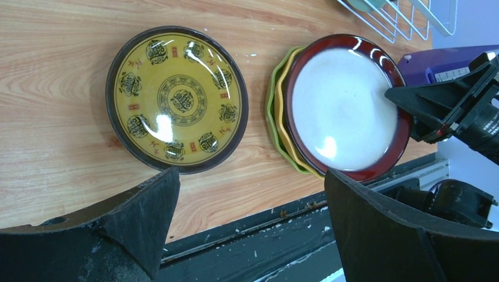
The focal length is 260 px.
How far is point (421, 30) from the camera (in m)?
0.62
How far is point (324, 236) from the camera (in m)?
0.42
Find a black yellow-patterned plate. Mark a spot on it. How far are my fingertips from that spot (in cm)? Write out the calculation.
Where the fingertips would meet: pixel (251, 173), depth ~ 14.9 cm
Black yellow-patterned plate: pixel (177, 95), depth ~ 26.8 cm
Forward = object depth - fingertip depth = 26.8 - 14.9 = 11.9 cm
Right of the fingertips ~ -8.0 cm
Down from the fingertips ~ -6.8 cm
Straight-line distance = sqrt(forward**2 + right**2 + down**2) = sqrt(11.9**2 + (-8.0)**2 + (-6.8)**2) = 15.9 cm
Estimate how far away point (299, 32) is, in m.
0.38
